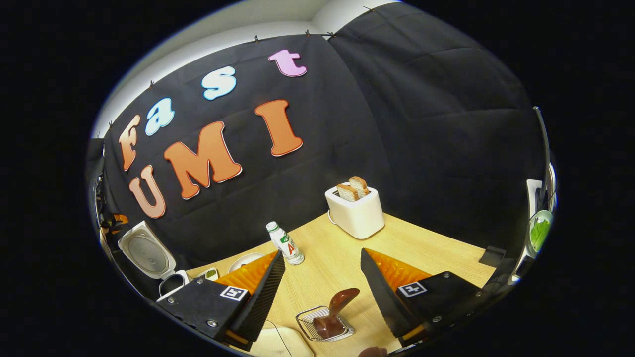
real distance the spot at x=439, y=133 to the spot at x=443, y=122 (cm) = 7.1
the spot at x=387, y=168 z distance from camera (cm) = 97.9
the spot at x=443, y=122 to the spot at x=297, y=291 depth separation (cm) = 18.1
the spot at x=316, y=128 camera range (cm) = 78.2
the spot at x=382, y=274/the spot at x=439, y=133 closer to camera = spot at x=382, y=274
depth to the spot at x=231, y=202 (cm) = 67.4
